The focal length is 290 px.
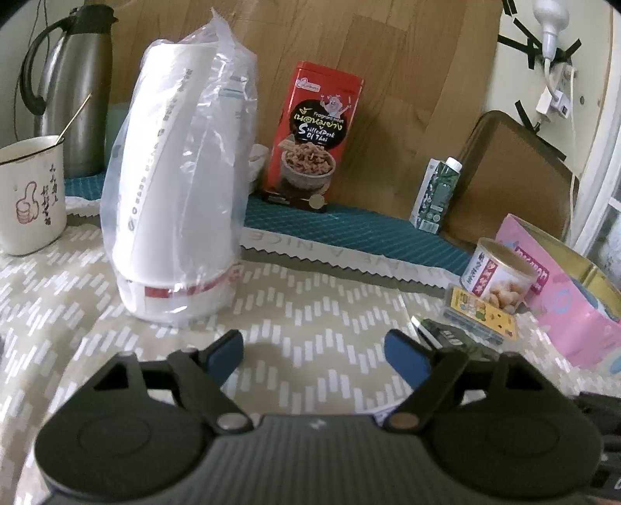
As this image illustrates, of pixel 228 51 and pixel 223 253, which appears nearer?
pixel 228 51

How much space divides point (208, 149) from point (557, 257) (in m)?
0.64

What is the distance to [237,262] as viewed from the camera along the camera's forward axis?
0.19m

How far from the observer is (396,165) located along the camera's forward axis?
46.8 centimetres

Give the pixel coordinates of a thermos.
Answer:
[81, 89]

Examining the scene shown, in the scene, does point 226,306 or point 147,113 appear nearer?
point 147,113

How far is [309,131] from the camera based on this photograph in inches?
12.77

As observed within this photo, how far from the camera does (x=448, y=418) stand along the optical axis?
0.06 metres

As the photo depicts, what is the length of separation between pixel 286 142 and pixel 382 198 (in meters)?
0.23

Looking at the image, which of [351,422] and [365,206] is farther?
[365,206]

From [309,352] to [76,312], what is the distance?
0.15 meters

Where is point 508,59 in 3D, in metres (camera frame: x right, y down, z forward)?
(0.363, -0.399, 0.352)

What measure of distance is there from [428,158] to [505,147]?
16.8 centimetres

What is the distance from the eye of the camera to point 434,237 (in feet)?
1.40

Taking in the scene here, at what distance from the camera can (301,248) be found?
276 mm

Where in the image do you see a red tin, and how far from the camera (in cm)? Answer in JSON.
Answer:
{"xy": [314, 135], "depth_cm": 32.8}

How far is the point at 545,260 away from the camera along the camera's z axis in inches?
11.57

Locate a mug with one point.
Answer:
(32, 194)

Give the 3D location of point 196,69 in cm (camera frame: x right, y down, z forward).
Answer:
(-5.5, -8.9, 9.9)

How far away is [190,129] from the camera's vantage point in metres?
0.11

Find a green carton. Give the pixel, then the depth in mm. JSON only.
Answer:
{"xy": [439, 194], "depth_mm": 428}
